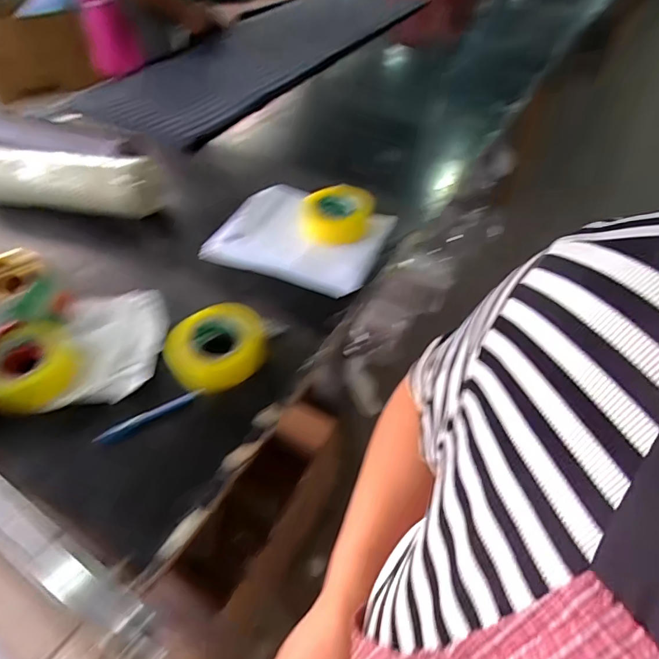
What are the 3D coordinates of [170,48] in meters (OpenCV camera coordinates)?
(-0.707, -1.249, 1.912)

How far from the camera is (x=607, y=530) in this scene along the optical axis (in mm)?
154

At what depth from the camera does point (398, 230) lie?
88.5 centimetres

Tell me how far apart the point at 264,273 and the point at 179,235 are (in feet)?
0.849

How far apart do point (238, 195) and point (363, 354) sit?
0.689 m

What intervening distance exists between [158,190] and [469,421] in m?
0.933

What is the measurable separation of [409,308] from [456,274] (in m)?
0.217

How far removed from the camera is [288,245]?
2.735 feet

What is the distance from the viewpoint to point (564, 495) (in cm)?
17.0

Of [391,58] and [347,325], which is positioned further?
[391,58]

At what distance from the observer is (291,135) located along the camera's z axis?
1.379 m

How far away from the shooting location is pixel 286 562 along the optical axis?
1070 mm

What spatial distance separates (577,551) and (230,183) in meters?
1.455

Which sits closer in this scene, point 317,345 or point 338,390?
point 317,345

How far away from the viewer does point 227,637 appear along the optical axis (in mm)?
966

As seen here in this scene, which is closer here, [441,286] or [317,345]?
[317,345]

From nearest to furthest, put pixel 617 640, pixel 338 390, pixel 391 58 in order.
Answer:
pixel 617 640 → pixel 338 390 → pixel 391 58

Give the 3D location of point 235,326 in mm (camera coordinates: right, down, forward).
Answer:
(-146, -5, 665)

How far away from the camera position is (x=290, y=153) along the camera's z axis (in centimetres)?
142.4

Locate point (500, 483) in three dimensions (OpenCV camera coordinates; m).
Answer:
(0.079, 0.071, 0.197)

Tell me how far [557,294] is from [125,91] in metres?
1.567

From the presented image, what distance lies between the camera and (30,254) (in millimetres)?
687

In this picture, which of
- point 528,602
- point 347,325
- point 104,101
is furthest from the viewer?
point 104,101
